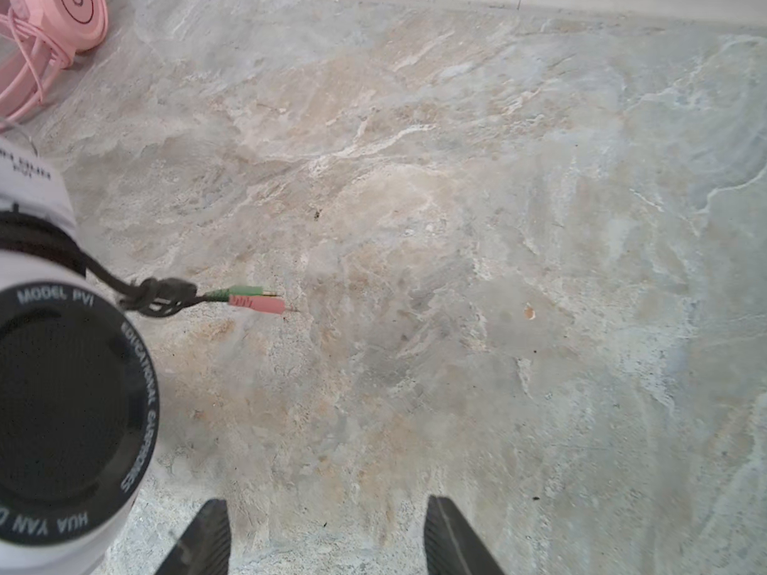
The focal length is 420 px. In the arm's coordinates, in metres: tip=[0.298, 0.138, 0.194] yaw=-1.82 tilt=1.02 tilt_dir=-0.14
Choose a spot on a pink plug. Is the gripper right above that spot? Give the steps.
Pink plug: at (272, 305)
Where the gripper would land: (371, 541)
Gap right in the picture ≈ -0.064 m
Gap up in the picture ≈ 0.143 m
Picture right, in the arm's axes = (cos(yaw), sin(yaw)) = (cos(-1.82), sin(-1.82)) = (-0.247, -0.969)
Picture up, in the arm's axes = (-sin(yaw), cos(yaw)) = (0.969, -0.247)
Move = gap right · picture right + gap up · picture up = -0.064 · (-0.247, -0.969) + 0.143 · (0.969, -0.247) = (0.154, 0.027) m
Goal = tip + move = (0.298, 0.138) + (0.154, 0.027) = (0.452, 0.165) m
Distance to move = √(0.154² + 0.027²) = 0.156 m
Lined up (within 0.02 m)? 0.156 ≥ 0.02, so no
